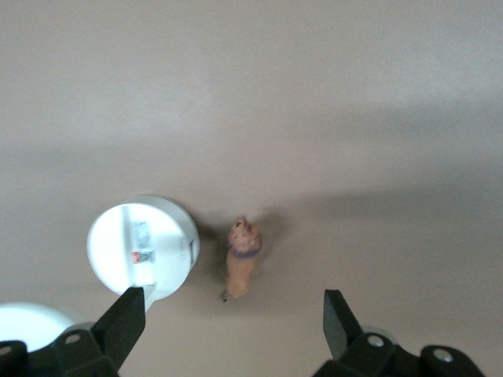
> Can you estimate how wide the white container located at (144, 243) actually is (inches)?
4.6
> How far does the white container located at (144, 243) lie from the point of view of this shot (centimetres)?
34.2
